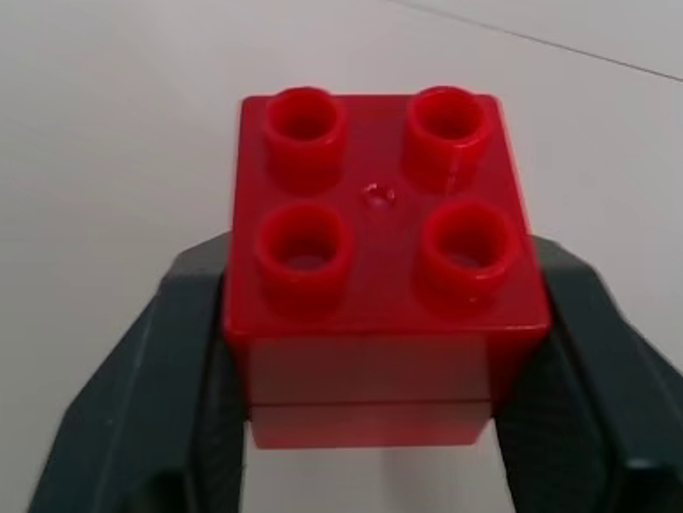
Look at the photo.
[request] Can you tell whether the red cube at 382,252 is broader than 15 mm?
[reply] Yes.
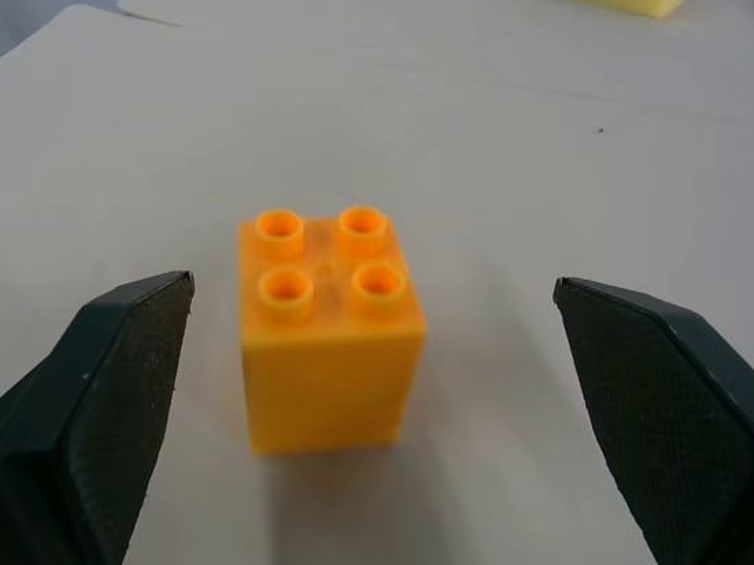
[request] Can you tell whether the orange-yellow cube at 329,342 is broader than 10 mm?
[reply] Yes.
